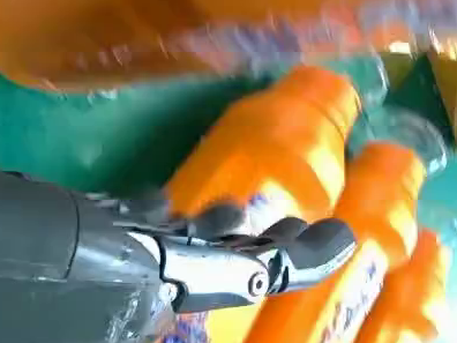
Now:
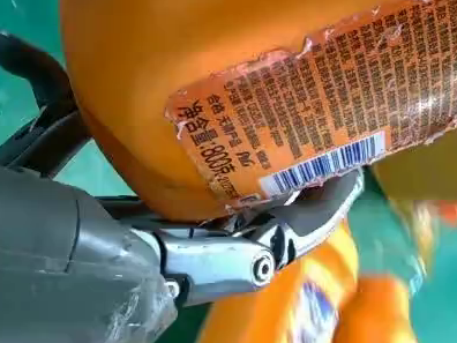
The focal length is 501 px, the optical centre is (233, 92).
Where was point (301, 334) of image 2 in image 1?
[348, 303]
